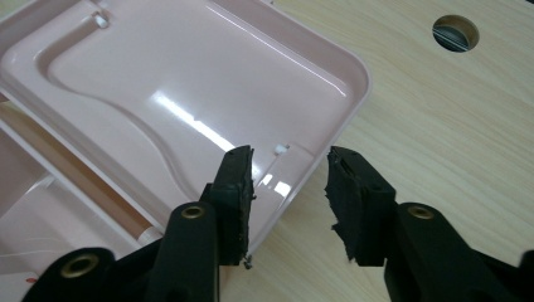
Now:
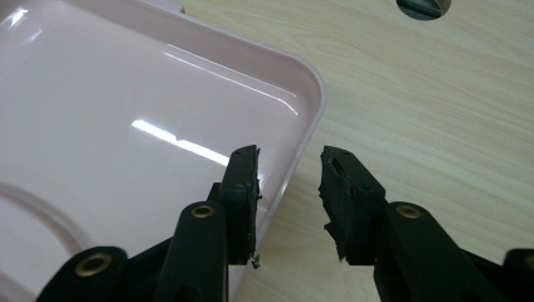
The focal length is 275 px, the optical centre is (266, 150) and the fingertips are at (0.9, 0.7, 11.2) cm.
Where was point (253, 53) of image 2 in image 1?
[318, 45]
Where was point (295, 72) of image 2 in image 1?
[349, 65]
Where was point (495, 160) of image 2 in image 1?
[491, 176]
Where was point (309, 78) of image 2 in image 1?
[359, 71]
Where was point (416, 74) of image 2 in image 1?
[437, 94]
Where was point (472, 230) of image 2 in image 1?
[472, 236]
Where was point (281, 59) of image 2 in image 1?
[340, 54]
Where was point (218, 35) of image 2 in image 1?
[294, 26]
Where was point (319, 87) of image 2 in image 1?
[367, 79]
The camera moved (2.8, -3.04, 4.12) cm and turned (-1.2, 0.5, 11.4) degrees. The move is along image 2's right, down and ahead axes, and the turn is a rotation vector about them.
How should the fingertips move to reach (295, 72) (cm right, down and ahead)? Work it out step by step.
Match in image 1: (349, 65)
Lens distortion: small
Corrected for the turn = (349, 65) rotated by (1.2, -0.5, -11.4) degrees = (328, 44)
Shift in x = 328 - 295 = 33 px
Pixels from centre = 328 - 266 = 62 px
Depth = (focal length * move right - pixels from centre * move ahead) / shift = (275 * 2.8 - 62 * 4.12) / 33 = (770 - 255.44) / 33 = 514.56 / 33 = 15.6 cm
Right of the camera = (x - centre x) * depth / focal length = (295 - 266) * 15.6 / 275 = 1.6 cm
Down from the camera = (y - centre y) * depth / focal length = (72 - 150) * 15.6 / 275 = -4.4 cm
Offset = (right, down, depth) - fingertips = (1.6, -4.4, 15.6) - (0.9, 0.7, 11.2) = (0.7, -5.1, 4.4) cm
If I closed now, would that point be between the fingertips? no
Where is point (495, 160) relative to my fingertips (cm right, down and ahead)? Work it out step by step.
Match in image 1: (491, 176)
Lens distortion: small
Corrected for the turn = (491, 176) rotated by (1.2, -0.5, -11.4) degrees = (487, 126)
Shift in y = 126 - 160 = -34 px
Pixels from centre = 126 - 150 = -24 px
Depth = (focal length * move down - pixels from centre * move ahead) / shift = (275 * (-3.04) - (-24) * 4.12) / (-34) = (-836 - (-98.88)) / (-34) = -737.12 / (-34) = 21.7 cm
Right of the camera: about 18.3 cm
Down from the camera: about 0.8 cm
Offset = (right, down, depth) - fingertips = (18.3, 0.8, 21.7) - (0.9, 0.7, 11.2) = (17.4, 0.1, 10.5) cm
If I closed now, would that point be between the fingertips? no
